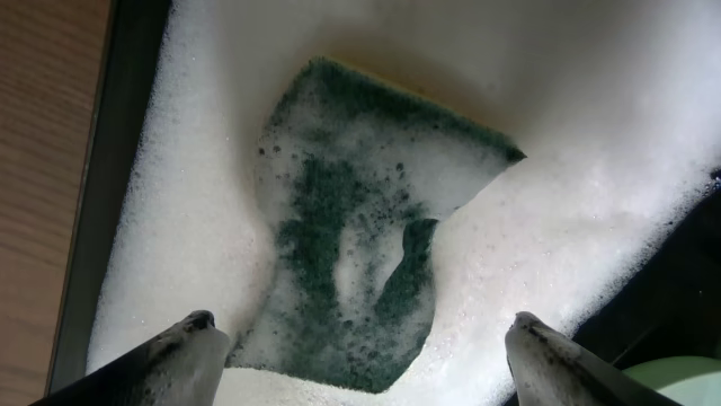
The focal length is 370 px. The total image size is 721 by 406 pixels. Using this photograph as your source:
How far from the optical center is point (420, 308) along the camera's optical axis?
0.496ft

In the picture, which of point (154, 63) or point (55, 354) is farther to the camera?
point (55, 354)

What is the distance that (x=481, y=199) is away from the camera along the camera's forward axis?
0.134 m

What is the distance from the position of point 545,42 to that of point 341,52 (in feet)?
0.209

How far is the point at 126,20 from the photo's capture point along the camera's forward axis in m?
0.105

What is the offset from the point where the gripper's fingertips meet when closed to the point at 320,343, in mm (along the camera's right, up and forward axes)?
(-17, -24, 56)

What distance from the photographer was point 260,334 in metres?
0.150

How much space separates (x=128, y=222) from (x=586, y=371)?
0.474 ft

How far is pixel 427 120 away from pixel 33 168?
13.9 centimetres

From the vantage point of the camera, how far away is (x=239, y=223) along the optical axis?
134 mm

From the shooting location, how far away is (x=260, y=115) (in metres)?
0.118

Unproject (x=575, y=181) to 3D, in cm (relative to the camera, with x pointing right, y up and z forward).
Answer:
(7.8, 0.9, 13.3)

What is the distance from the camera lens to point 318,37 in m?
0.110

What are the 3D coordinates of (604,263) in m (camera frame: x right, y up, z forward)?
(0.100, -0.024, 0.150)

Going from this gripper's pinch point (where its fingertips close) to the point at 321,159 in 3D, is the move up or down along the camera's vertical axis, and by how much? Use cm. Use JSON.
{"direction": "up", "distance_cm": 4.8}

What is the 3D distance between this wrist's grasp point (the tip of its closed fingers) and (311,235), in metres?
0.047

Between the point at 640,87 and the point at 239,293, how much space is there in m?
0.162

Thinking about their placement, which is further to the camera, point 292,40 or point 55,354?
point 55,354

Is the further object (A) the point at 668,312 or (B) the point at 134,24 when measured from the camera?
(A) the point at 668,312

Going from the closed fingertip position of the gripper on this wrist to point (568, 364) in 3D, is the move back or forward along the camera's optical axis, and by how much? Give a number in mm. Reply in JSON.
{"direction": "back", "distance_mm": 26}

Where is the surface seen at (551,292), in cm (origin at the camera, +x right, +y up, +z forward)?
(8.0, -3.7, 15.5)

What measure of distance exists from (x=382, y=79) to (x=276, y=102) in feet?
0.112

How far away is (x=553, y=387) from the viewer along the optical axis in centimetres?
7.5

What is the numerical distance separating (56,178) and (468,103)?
0.476 feet

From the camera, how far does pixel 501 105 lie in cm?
12.1
